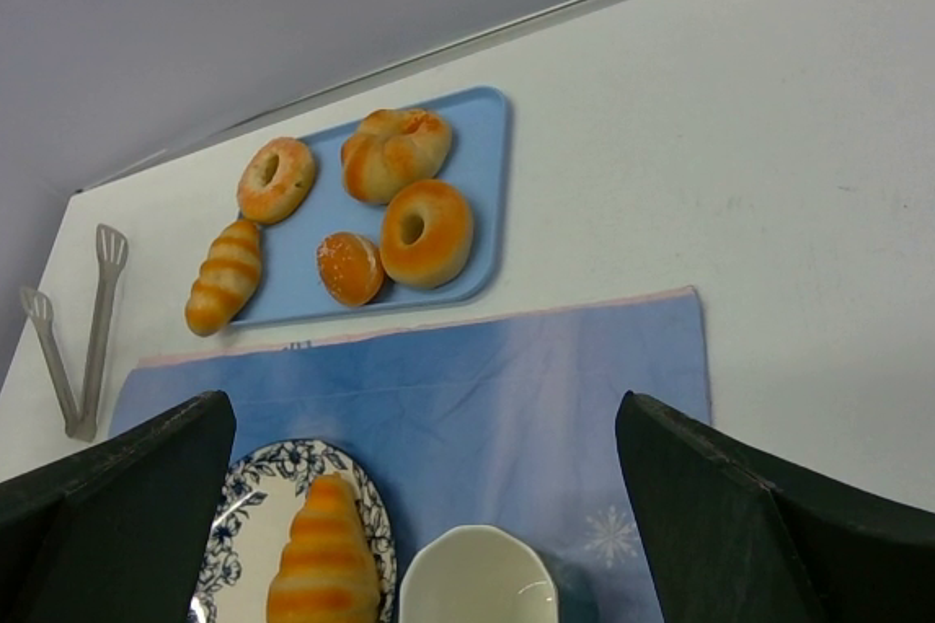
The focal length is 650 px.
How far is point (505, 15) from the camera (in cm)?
64.3
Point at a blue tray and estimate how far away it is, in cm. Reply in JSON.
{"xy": [292, 292], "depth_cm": 61.5}
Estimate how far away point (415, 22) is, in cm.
66.1
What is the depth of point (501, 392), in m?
0.464
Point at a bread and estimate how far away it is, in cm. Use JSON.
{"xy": [322, 600], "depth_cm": 40.4}
